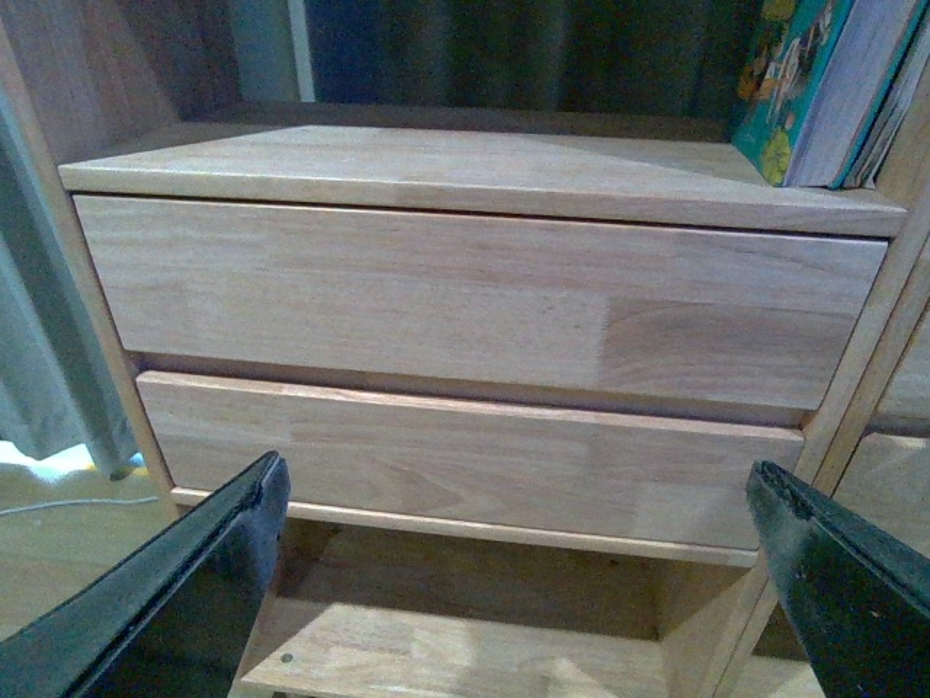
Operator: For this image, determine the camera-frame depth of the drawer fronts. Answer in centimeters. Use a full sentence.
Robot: The drawer fronts appear at a camera distance of 40.6 cm.
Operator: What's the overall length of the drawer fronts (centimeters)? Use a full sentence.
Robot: Measured end to end, the drawer fronts are approximately 54.4 cm.
